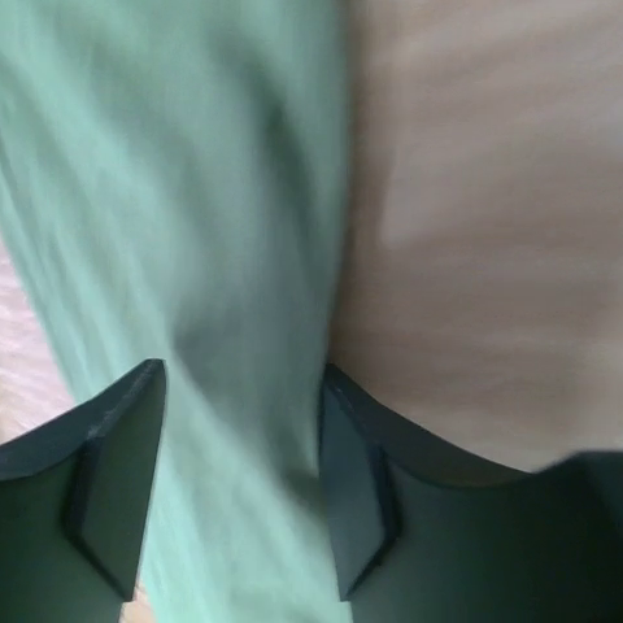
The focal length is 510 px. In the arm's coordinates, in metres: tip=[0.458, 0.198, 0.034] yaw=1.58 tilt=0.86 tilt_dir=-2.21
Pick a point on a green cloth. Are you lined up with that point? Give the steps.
Green cloth: pixel (156, 143)
Spot straight below the gripper: (257, 361)
Gap right in the picture ≈ -0.038 m
Gap up in the picture ≈ 0.061 m
Picture right, in the arm's axes = (cos(yaw), sin(yaw)) = (cos(1.58), sin(1.58)) = (-0.009, 1.000)
Picture up, in the arm's axes = (-sin(yaw), cos(yaw)) = (-1.000, -0.009)
Move = gap right × picture right + gap up × picture up = -0.038 × (-0.009, 1.000) + 0.061 × (-1.000, -0.009) = (-0.061, -0.039) m
Target = tip + move = (0.458, 0.198) + (-0.061, -0.039) = (0.397, 0.159) m
Length of the move = √((-0.061)² + (-0.039)²) = 0.072 m
Lined up (within 0.02 m)? 0.072 ≥ 0.02, so no
